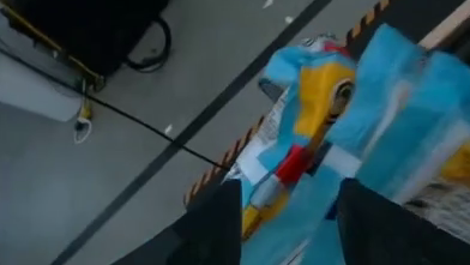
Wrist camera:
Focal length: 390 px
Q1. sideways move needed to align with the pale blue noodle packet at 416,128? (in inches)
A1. Should be 1.5 in to the right.

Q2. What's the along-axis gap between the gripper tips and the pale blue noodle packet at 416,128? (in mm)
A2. Roughly 19 mm.

